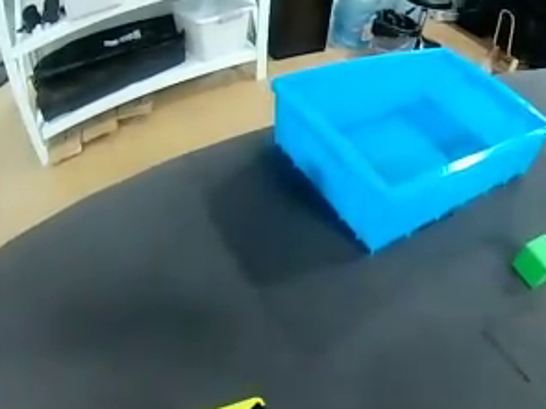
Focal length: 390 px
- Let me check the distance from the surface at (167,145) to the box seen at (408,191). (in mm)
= 1422
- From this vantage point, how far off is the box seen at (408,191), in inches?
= 9.5
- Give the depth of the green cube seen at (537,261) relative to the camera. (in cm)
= 24.8
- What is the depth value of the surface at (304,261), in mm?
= 290
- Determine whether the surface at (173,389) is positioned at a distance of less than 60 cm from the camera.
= yep
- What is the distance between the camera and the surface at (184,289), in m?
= 0.280
